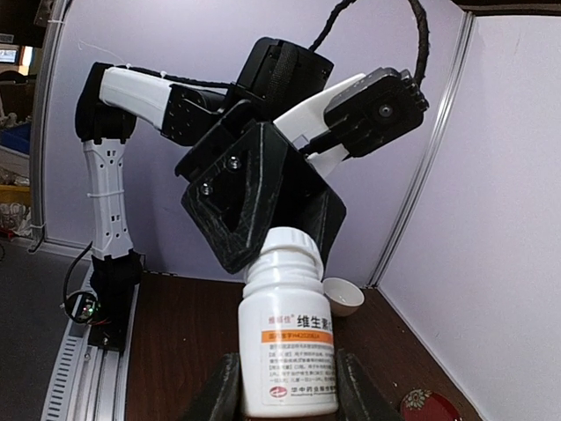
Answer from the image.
| estimated depth of the spot at pixel (207, 320) | 589 millimeters |
| more remote of the spot at pixel (111, 204) and the spot at pixel (219, 40) | the spot at pixel (219, 40) |
| the spot at pixel (113, 35) observed depth | 482 millimeters |
| range to the spot at pixel (387, 280) | 920 millimeters |
| the spot at pixel (533, 135) rearward offset from the spot at pixel (129, 136) | 78 millimeters |
| straight-line distance the spot at pixel (129, 136) to the spot at pixel (113, 35) | 272 millimeters |
